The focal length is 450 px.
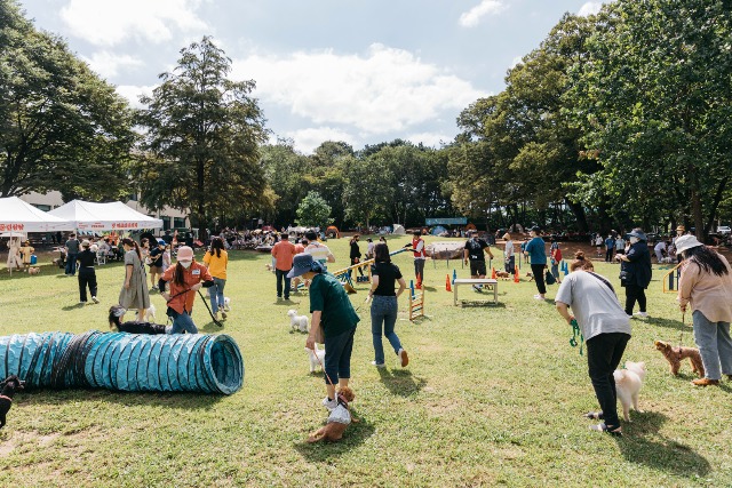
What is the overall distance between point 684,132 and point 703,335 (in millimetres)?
18811

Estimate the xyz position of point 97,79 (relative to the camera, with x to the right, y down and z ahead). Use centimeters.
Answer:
(-2011, -1235, 3347)

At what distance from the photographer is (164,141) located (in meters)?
33.9

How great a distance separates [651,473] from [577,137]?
31660mm

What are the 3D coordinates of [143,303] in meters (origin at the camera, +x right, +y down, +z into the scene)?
(-4.40, 1.18, 8.83)

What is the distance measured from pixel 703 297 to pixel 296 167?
59.1 m

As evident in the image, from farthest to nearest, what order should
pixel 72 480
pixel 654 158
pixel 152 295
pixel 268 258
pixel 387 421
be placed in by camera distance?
pixel 268 258
pixel 654 158
pixel 152 295
pixel 387 421
pixel 72 480

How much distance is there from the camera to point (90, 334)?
599cm

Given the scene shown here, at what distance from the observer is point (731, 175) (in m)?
20.6

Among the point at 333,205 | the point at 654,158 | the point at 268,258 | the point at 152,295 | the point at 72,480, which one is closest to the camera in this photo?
the point at 72,480

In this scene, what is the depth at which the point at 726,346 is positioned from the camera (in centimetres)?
581

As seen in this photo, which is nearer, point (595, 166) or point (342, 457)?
point (342, 457)

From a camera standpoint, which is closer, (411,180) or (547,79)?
(547,79)

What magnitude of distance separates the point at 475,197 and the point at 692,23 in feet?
72.3

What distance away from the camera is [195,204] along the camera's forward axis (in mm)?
33906

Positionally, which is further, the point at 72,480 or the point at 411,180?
the point at 411,180

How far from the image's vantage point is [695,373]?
6039 mm

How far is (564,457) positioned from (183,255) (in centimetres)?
574

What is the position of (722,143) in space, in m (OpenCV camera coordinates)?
(15.22, -4.30, 19.06)

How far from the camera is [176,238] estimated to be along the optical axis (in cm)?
2666

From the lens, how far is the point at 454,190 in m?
43.9

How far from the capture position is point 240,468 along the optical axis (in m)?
3.92

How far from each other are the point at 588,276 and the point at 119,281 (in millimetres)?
17051
